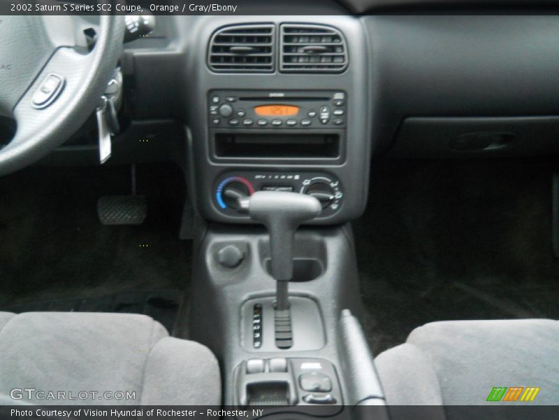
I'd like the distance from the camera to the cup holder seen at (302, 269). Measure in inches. Looks like 57.4 inches.
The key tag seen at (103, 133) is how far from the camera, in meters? 1.178 meters.
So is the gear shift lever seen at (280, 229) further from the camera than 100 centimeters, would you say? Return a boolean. True
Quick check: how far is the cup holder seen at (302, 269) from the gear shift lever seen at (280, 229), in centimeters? It's about 23.2 centimeters.
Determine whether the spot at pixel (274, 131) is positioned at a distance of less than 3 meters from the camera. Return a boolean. True
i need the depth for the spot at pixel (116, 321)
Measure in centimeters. Around 125.2 centimeters.
